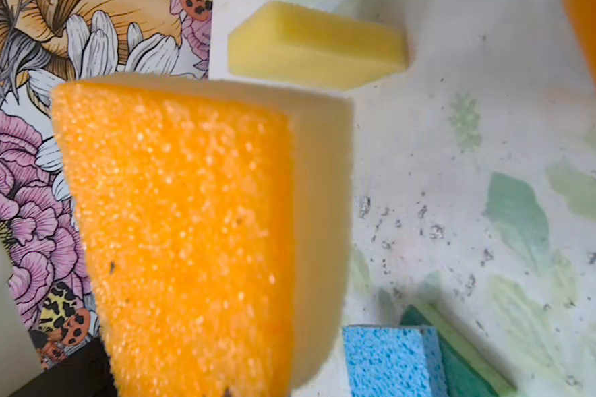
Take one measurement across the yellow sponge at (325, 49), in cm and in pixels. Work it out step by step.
True size ~ 12.7 cm
Endpoints: (230, 34), (409, 63)
Size in the image = sqrt((409 - 230)**2 + (63 - 34)**2) = 181 px
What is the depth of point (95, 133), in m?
0.10
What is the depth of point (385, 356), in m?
0.29
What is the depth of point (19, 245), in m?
0.63
